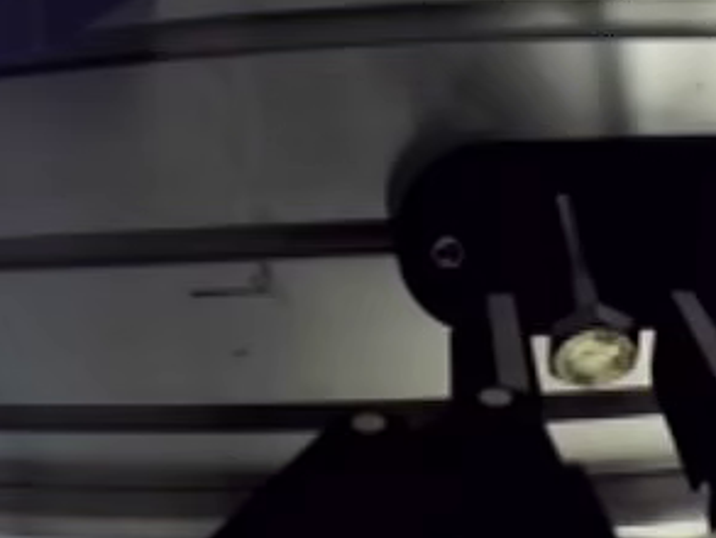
If you measured from the camera, would the point at (621, 133) or the point at (40, 346) be closer? Reply in plain English.
the point at (621, 133)
How much distance separates the camera from the point at (358, 368)? Reply in plain English.
It's 235 mm away.
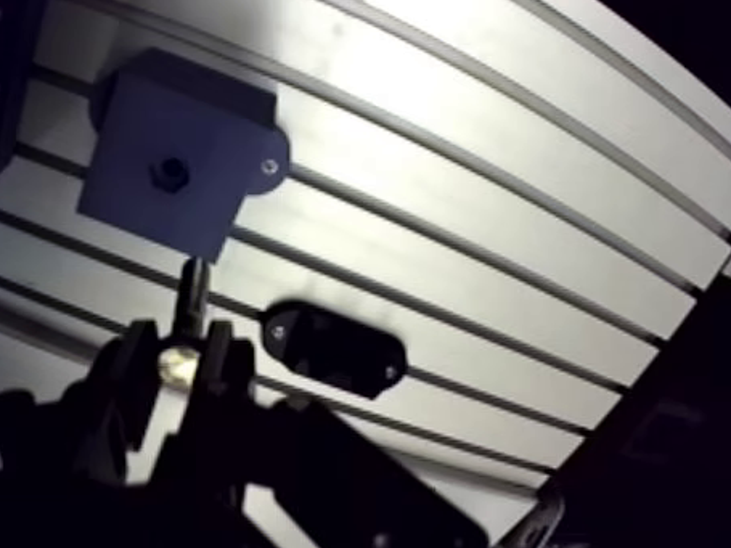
How much distance separates the camera from the point at (126, 310)? Reply in plain English.
It's 383 mm away.
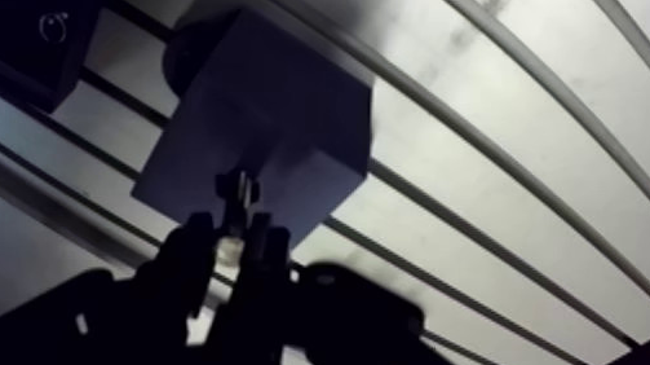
How much distance separates the camera from the point at (611, 110)? Reply in plain English.
It's 228 mm away.
